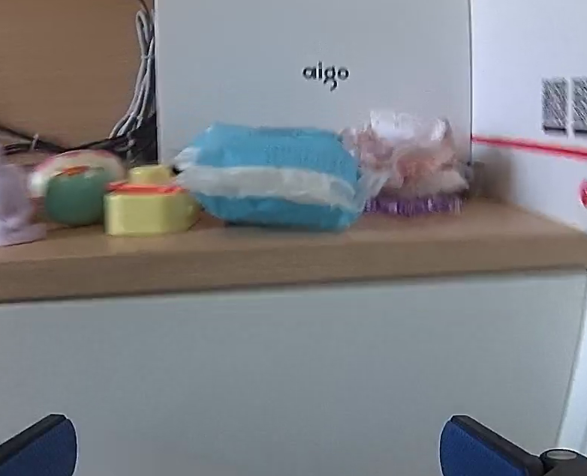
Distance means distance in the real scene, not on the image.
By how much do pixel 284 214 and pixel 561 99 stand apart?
0.505 feet

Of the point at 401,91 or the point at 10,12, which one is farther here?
the point at 10,12

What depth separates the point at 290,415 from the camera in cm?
23.1

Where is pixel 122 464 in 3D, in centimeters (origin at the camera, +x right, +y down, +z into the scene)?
(-7.4, 9.8, 22.3)

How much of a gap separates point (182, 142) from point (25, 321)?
0.16 meters

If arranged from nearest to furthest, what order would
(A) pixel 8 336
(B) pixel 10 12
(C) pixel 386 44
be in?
(A) pixel 8 336 → (C) pixel 386 44 → (B) pixel 10 12

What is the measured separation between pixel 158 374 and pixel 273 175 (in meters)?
0.09

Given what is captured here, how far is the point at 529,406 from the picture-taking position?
25.0cm

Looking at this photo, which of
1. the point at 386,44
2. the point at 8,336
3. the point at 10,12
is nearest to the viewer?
the point at 8,336

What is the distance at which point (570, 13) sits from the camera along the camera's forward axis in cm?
23.6

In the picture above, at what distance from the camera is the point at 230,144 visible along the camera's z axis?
0.22m

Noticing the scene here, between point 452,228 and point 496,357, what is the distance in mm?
62

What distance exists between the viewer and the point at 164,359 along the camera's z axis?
0.21m

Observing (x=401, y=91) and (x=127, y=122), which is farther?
(x=127, y=122)

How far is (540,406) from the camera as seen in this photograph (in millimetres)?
251

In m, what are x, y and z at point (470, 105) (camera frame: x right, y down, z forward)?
(0.116, -0.088, 0.349)

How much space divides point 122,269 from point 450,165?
0.18 metres

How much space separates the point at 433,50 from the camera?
1.116 feet

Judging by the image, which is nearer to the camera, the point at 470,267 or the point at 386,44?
the point at 470,267

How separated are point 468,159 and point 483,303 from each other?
0.15 metres

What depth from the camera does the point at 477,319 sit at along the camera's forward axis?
0.769 ft

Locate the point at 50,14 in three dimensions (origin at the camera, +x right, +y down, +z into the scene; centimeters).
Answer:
(-31.8, -30.8, 66.2)

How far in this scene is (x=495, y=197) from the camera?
12.77 inches
